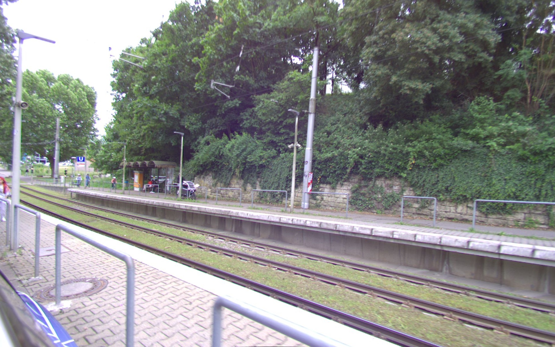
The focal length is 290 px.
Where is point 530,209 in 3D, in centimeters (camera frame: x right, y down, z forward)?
(804, 112, 901)

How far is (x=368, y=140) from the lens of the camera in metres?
13.1

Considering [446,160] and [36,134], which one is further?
[36,134]

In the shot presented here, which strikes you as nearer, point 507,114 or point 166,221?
point 507,114

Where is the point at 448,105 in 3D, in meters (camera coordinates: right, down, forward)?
(7.18, -2.67, 11.81)

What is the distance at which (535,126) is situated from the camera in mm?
9308

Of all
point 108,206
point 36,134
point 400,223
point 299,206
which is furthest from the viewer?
point 36,134

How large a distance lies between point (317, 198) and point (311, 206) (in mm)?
544

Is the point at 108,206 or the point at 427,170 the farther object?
the point at 108,206

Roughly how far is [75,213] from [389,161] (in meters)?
21.0

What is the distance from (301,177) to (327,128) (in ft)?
9.28

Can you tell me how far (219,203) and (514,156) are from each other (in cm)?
1385

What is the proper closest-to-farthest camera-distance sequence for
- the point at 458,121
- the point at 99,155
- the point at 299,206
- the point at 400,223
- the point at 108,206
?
the point at 400,223, the point at 458,121, the point at 299,206, the point at 108,206, the point at 99,155

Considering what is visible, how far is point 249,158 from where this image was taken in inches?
662

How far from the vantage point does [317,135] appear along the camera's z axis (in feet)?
50.5

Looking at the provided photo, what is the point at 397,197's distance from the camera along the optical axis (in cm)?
1157

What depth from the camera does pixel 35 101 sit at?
2068 inches

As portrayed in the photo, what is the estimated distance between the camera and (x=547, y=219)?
8.69m

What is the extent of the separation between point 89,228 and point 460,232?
50.4ft

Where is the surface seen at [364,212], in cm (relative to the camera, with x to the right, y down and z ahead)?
(393, 169, 1241)

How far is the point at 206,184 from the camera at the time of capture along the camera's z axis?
20.4 meters

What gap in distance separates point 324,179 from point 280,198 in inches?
114

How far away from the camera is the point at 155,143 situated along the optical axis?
25300 millimetres
